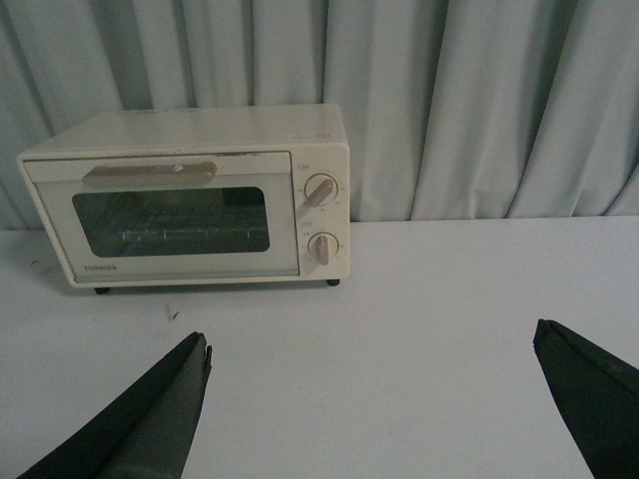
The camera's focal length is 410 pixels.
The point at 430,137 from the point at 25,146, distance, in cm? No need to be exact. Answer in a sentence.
The distance of the point at 430,137 from the point at 25,146 is about 59 cm.
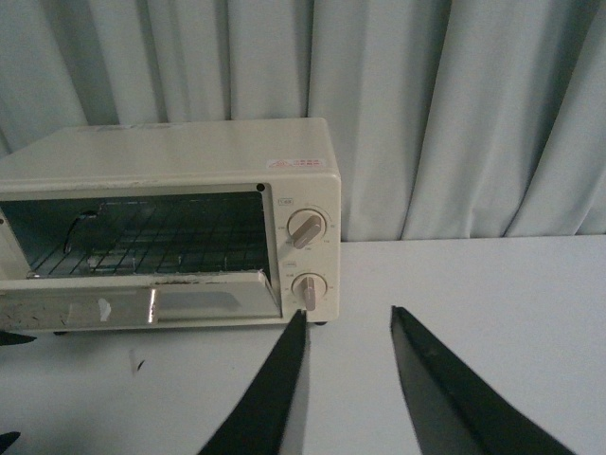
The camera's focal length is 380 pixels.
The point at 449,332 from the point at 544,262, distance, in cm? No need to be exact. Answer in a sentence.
The distance of the point at 449,332 from the point at 544,262 is about 23 cm.
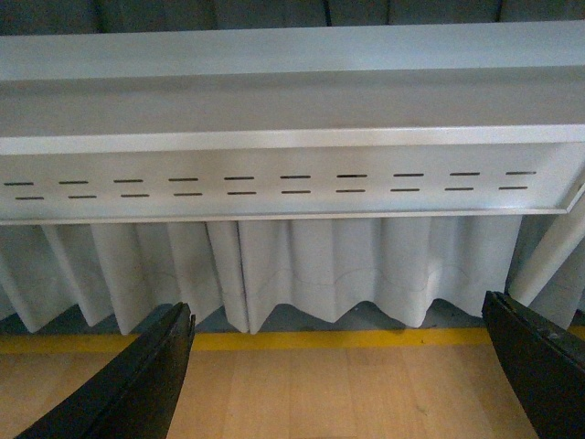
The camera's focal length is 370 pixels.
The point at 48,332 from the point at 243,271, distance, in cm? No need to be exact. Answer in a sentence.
The distance of the point at 48,332 from the point at 243,271 is about 56 cm.
